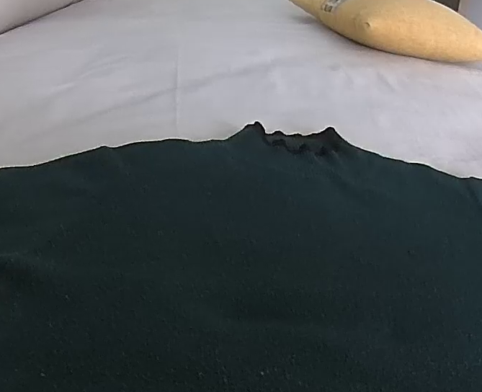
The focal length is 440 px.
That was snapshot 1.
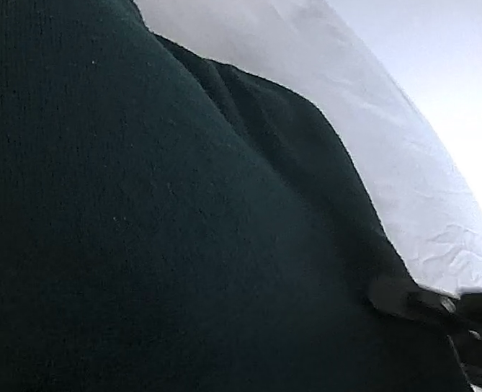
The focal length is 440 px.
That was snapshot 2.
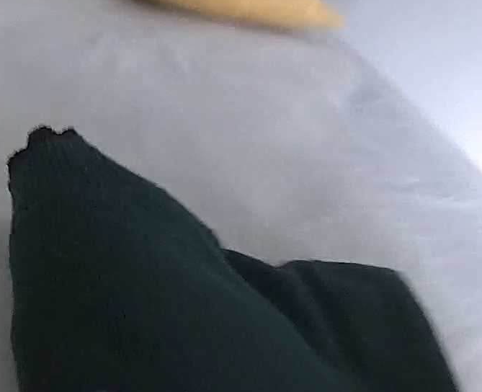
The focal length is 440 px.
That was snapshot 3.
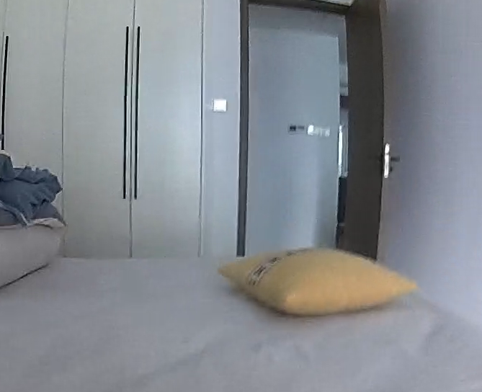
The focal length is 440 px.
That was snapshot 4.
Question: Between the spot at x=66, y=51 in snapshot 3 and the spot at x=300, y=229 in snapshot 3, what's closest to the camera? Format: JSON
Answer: {"estimate": "spot at x=300, y=229 in snapshot 3"}

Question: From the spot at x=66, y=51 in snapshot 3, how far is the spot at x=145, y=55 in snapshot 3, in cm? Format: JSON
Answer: {"estimate_cm": 9.2}

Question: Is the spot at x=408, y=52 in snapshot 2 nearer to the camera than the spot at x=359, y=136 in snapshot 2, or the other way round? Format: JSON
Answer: {"estimate": "spot at x=359, y=136 in snapshot 2"}

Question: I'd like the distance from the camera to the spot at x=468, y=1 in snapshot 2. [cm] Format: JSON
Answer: {"estimate_cm": 134.5}

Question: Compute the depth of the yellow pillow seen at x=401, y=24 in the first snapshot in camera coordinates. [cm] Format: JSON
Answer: {"estimate_cm": 84.3}

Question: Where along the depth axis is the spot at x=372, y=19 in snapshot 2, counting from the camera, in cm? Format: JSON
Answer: {"estimate_cm": 161.9}

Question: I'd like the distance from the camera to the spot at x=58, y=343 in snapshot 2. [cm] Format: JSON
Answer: {"estimate_cm": 11.9}

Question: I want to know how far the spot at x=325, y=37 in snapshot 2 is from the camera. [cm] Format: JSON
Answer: {"estimate_cm": 67.8}

